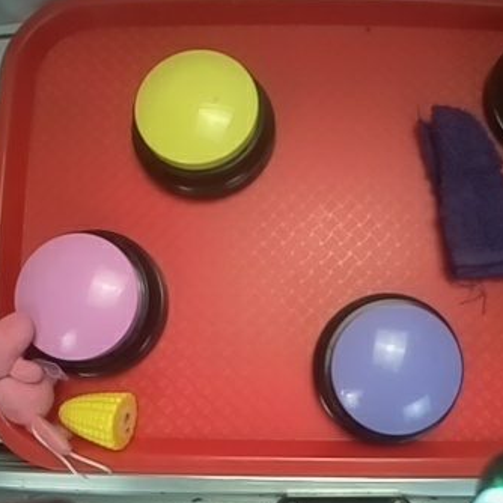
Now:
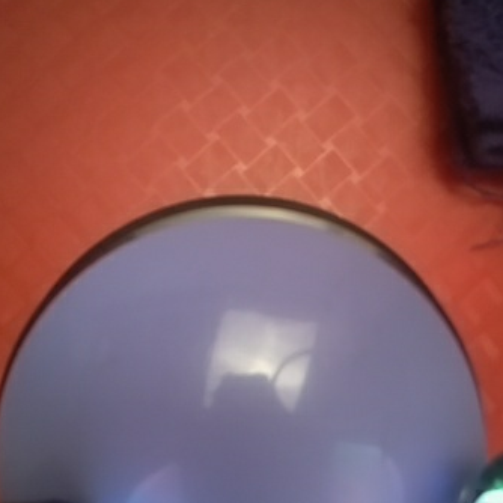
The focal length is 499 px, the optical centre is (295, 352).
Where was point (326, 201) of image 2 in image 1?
[408, 292]
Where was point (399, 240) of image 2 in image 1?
[434, 303]
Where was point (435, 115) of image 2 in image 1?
[443, 260]
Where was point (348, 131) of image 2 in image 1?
[414, 269]
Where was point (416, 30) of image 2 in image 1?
[435, 231]
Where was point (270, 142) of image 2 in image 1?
[389, 275]
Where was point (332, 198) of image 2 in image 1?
[410, 291]
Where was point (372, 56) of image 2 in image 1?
[420, 242]
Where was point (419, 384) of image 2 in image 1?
[439, 344]
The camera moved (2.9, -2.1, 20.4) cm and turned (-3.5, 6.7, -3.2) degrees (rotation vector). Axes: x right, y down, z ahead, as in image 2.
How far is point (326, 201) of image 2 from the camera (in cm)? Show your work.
In image 1: (408, 292)
Lens distortion: small
Corrected for the turn = (408, 292) rotated by (3.5, -6.7, 3.2) degrees = (353, 267)
Parallax in y = 267 - 201 = 66 px
Pixels from centre = 267 - 352 = -85 px
Depth = (focal length * move down - pixels from centre * move ahead) / parallax = (499 * (-2.1) - (-85) * 20.4) / 66 = (-1047.9 - (-1734)) / 66 = 686.1 / 66 = 10.4 cm
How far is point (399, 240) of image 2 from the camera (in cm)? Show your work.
In image 1: (434, 303)
Lens distortion: small
Corrected for the turn = (434, 303) rotated by (3.5, -6.7, 3.2) degrees = (377, 280)
Parallax in y = 280 - 240 = 40 px
Pixels from centre = 280 - 352 = -72 px
Depth = (focal length * move down - pixels from centre * move ahead) / parallax = (499 * (-2.1) - (-72) * 20.4) / 40 = (-1047.9 - (-1468.8)) / 40 = 420.9 / 40 = 10.5 cm
